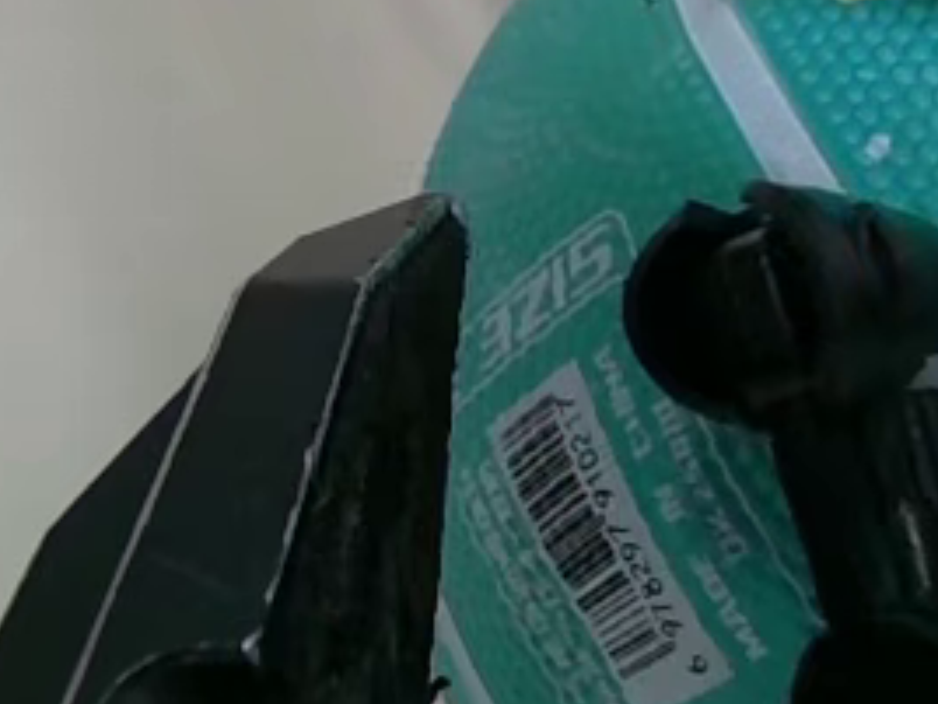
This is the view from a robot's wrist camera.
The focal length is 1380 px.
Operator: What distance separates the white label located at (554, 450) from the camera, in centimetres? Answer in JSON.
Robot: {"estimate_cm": 11.6}
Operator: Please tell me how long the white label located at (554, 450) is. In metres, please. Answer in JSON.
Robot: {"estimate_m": 0.028}
